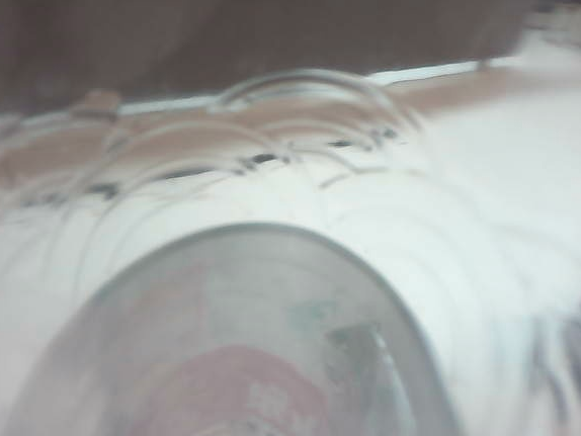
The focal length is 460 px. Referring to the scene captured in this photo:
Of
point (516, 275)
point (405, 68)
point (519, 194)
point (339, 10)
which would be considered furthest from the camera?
point (405, 68)

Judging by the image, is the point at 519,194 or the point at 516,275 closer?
the point at 516,275

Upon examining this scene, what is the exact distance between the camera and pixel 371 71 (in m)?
0.601

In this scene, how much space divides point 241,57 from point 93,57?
148 millimetres

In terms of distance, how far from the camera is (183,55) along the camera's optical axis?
46.0 centimetres

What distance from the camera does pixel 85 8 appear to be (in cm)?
39.1

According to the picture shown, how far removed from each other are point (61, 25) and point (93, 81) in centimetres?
5.5

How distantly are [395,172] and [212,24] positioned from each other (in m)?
0.229

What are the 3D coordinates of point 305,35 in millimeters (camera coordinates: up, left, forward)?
(201, -16, 514)

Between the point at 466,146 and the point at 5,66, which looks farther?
the point at 466,146

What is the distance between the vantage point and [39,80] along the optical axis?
0.408 m

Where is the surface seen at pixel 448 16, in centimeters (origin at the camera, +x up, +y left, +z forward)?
(26.3, -20.7, 61.0)

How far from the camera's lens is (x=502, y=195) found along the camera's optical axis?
0.421 meters

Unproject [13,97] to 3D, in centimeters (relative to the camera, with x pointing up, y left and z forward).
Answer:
(10.6, 24.3, 40.6)

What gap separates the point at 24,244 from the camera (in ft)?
1.015

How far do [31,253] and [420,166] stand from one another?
34.2 centimetres

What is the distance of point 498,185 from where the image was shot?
435 mm

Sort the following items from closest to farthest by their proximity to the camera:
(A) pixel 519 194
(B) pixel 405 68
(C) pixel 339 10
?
1. (A) pixel 519 194
2. (C) pixel 339 10
3. (B) pixel 405 68

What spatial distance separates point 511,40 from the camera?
0.709 meters

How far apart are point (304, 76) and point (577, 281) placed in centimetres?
35.9

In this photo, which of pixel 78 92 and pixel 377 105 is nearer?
pixel 78 92

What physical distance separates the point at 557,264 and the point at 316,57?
34.2 centimetres

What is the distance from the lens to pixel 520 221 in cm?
38.7
